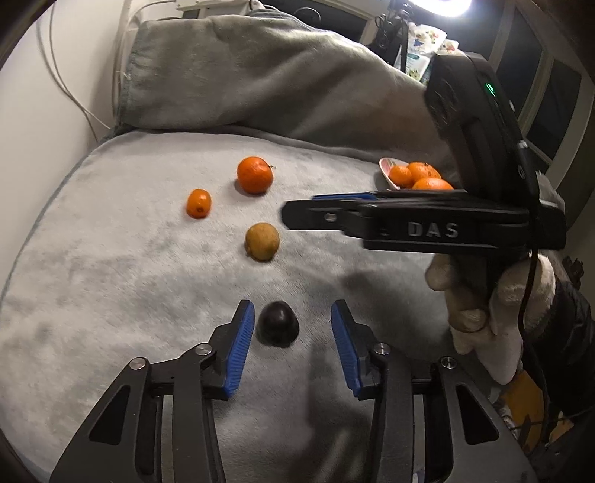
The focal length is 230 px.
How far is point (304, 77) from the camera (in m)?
0.270
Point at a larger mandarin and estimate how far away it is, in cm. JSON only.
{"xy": [255, 174], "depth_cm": 22.0}
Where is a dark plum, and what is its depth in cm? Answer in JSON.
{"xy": [278, 324], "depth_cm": 12.7}
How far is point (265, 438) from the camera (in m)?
0.092
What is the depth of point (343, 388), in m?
0.123
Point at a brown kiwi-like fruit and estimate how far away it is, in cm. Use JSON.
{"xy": [262, 240], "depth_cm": 17.4}
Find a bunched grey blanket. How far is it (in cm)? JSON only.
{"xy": [260, 81], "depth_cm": 26.6}
